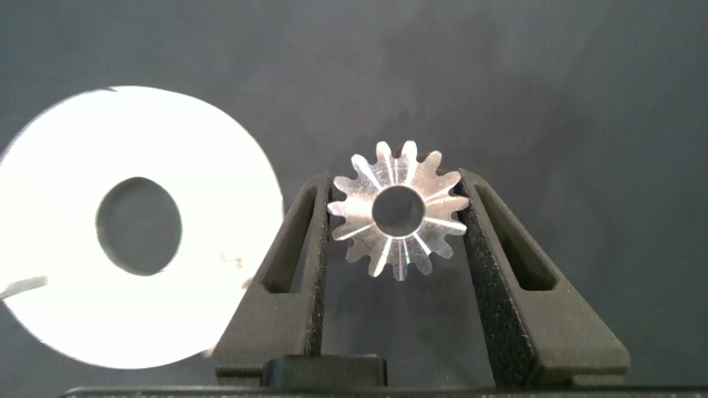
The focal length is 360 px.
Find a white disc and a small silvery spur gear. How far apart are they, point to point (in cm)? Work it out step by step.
White disc: at (122, 320), depth ≈ 17.8 cm
Small silvery spur gear: at (399, 182), depth ≈ 10.4 cm
Difference across the image ≈ 14.5 cm
Depth difference = 17.8 − 10.4 = 7.4 cm
Straight-line distance = √(difference across the image² + depth difference²) = √(14.5² + 7.4²) = 16.3 cm
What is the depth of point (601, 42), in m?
0.191
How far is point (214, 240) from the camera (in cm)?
17.9
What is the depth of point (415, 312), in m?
0.189
